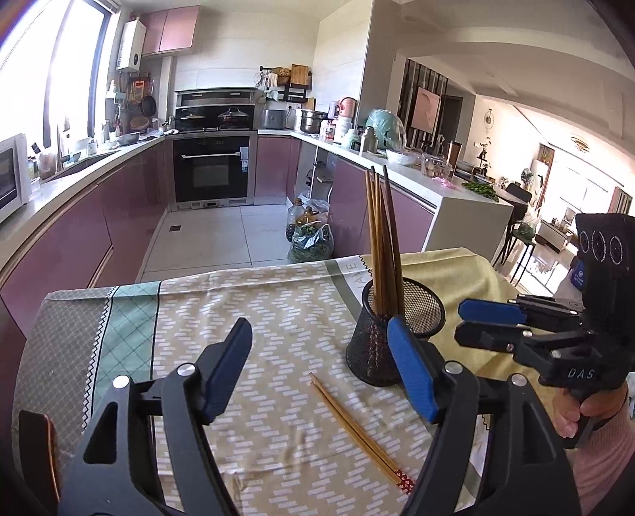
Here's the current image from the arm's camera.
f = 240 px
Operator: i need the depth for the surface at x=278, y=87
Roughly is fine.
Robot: 2.3m
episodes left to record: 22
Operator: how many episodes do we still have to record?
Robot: There are 22 episodes left to record.
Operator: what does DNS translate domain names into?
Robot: IP addresses
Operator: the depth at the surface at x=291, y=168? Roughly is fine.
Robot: 2.4m
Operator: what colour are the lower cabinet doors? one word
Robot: Purple
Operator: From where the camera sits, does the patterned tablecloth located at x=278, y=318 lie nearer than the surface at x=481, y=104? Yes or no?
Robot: yes
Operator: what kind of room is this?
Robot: A home kitchen
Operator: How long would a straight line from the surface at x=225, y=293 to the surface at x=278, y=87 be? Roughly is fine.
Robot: 2.8m
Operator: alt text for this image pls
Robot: Black grippers over a cloth-covered table with chopsticks, some standing in a mesh holder.
